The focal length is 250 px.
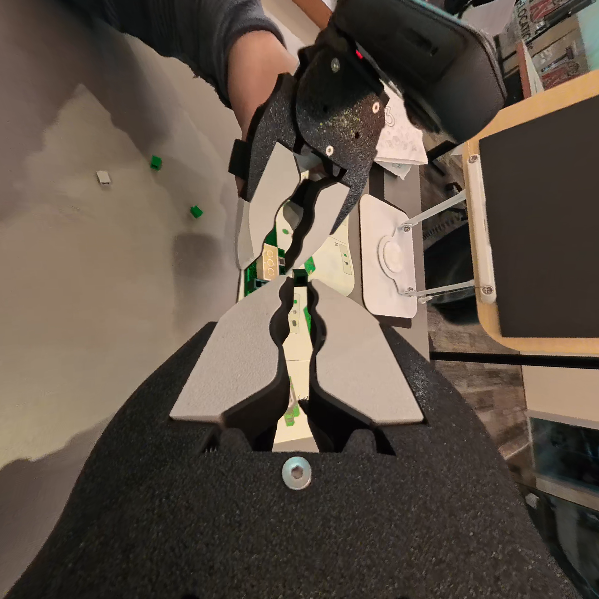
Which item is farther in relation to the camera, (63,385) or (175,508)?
(63,385)

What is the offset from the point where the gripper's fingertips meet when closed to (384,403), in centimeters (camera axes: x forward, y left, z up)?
(-7.7, -2.2, -3.7)

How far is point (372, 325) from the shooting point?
0.307 feet

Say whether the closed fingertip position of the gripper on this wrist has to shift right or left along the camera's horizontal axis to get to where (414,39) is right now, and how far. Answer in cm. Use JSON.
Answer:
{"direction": "right", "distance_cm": 4.7}

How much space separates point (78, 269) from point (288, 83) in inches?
8.73

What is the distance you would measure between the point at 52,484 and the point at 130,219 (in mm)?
226

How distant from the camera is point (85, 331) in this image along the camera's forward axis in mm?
214

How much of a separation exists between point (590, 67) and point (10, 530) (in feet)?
17.86

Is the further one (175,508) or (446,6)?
(446,6)

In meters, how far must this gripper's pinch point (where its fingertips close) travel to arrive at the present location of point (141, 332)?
0.18

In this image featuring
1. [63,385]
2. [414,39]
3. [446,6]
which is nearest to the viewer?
[414,39]

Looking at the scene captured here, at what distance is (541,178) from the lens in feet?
1.05

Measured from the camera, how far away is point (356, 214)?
455 mm

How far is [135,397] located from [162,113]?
330 millimetres

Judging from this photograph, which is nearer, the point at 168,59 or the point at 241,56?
the point at 241,56

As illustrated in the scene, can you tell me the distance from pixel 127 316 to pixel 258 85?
217 millimetres

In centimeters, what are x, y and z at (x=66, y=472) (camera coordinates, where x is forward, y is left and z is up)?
(19.6, 18.2, -13.5)

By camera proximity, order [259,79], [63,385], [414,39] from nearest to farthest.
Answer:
1. [414,39]
2. [259,79]
3. [63,385]

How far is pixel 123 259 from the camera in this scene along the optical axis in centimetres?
23.8

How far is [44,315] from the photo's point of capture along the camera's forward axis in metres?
0.20

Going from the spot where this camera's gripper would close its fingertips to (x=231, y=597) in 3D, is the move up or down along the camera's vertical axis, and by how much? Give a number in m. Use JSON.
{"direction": "down", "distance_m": 0.052}

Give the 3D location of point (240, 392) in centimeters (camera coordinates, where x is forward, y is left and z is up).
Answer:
(6.9, 1.6, -2.6)

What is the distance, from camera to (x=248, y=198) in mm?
166

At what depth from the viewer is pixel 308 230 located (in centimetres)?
20.3

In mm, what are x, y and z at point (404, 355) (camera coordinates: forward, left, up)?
(81, -34, -18)

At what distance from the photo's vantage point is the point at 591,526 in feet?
5.95

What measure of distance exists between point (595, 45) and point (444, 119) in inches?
210.28
